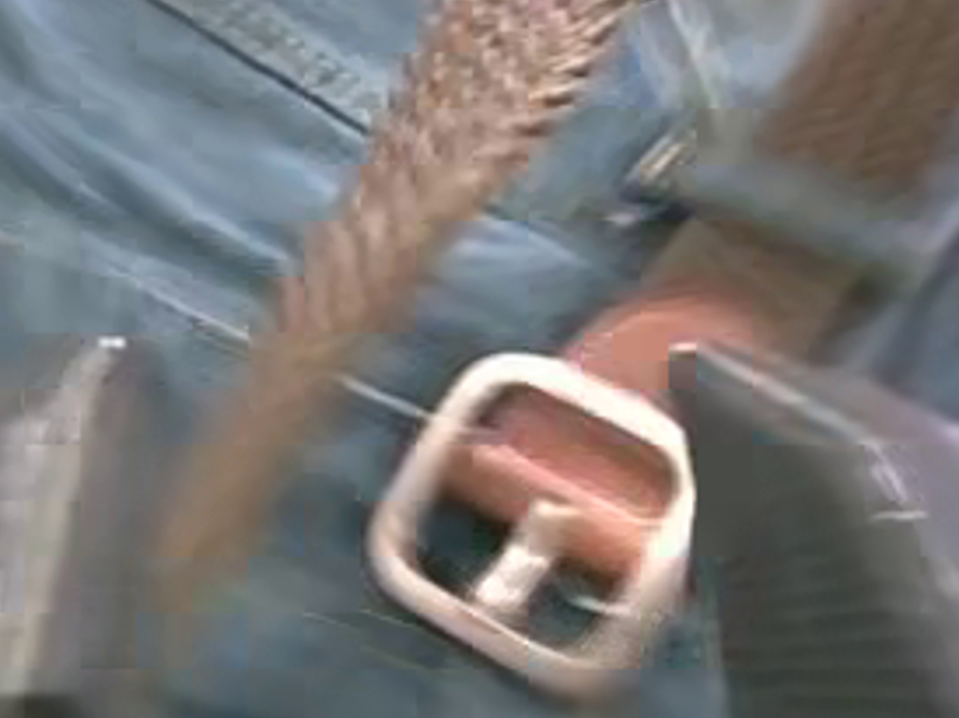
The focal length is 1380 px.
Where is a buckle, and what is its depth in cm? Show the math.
Pixel: (488, 614)
Edge pixels: (417, 438), (681, 597)
Apparent size = √((681 − 417)² + (597 − 438)²) = 308 px
Physical size ≈ 4.6 cm
Depth = focal length × physical size ÷ apparent size = 1380 × 4.6 ÷ 308 = 20.6 cm
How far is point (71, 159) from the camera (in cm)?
24.7
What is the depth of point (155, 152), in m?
0.252
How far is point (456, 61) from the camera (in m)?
0.148
